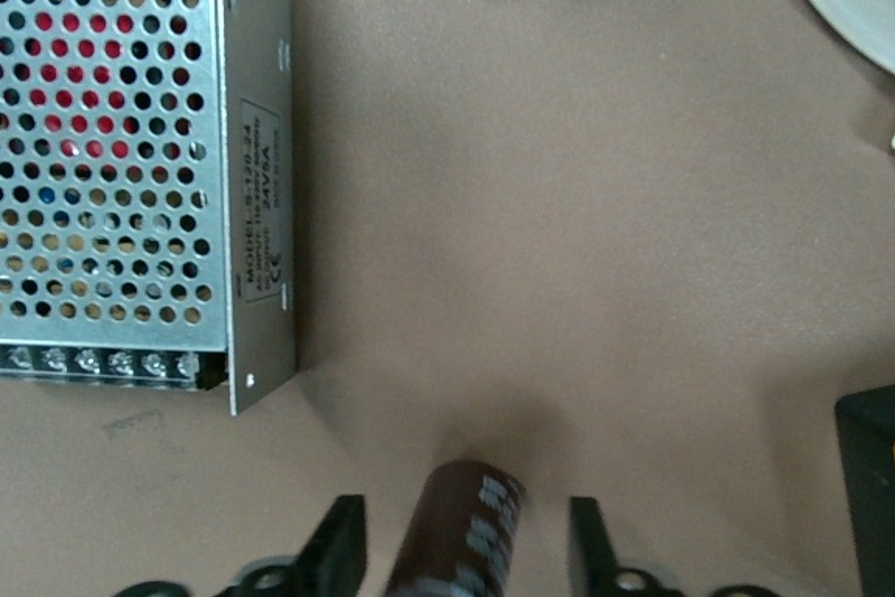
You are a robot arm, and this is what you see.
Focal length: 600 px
- Measure the gap from the fingertips to the black capacitor at (443, 596). Answer in a sentence.
- I estimate 4.1 centimeters.
